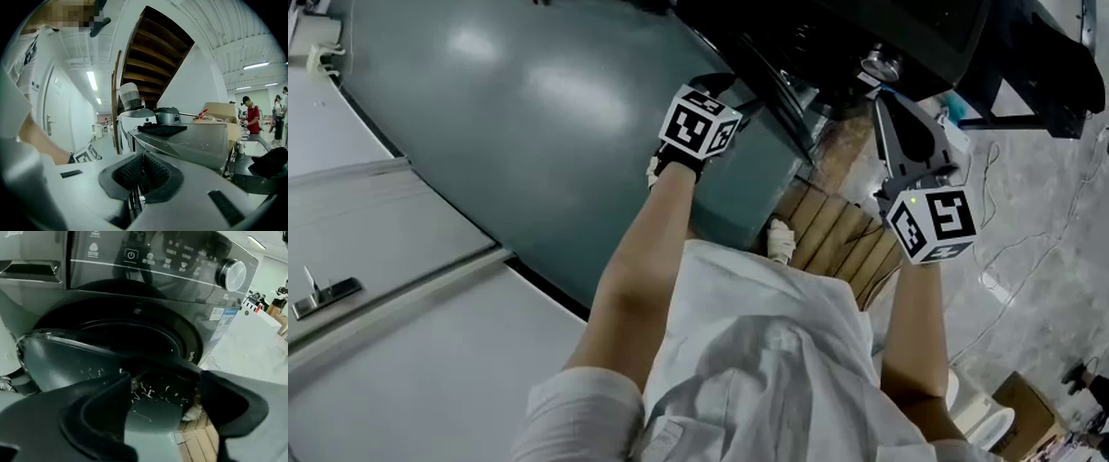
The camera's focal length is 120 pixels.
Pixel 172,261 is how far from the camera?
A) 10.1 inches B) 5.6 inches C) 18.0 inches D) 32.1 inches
B
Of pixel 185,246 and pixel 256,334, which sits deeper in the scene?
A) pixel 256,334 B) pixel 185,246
A
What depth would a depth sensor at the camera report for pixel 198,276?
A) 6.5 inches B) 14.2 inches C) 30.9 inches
A
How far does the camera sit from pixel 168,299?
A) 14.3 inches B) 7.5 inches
B
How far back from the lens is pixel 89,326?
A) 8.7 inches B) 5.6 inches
A
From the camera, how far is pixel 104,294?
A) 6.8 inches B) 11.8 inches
A
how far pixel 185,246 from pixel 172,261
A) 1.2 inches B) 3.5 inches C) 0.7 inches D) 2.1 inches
A
